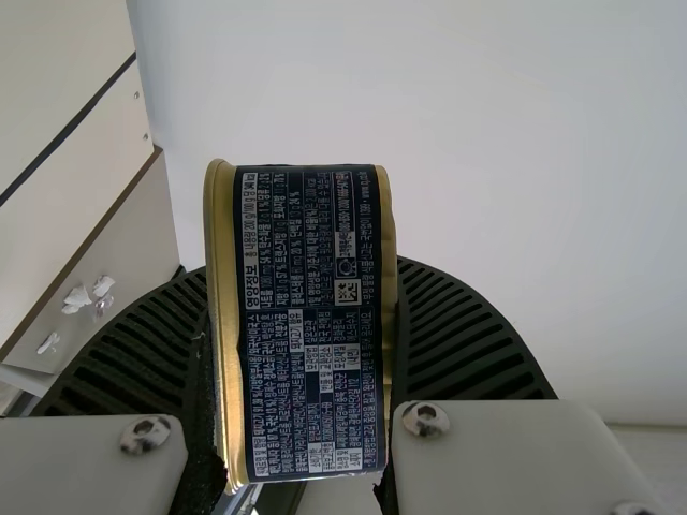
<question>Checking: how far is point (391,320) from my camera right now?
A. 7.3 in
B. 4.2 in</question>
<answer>B. 4.2 in</answer>
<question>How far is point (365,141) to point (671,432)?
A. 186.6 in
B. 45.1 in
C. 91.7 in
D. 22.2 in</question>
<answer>B. 45.1 in</answer>
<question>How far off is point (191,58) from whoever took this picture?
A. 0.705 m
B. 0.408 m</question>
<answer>A. 0.705 m</answer>
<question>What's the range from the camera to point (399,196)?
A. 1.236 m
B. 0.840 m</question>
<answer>B. 0.840 m</answer>
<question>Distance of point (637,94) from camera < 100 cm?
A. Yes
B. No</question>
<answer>A. Yes</answer>
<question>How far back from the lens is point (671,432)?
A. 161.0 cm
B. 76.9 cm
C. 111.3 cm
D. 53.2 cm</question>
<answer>C. 111.3 cm</answer>
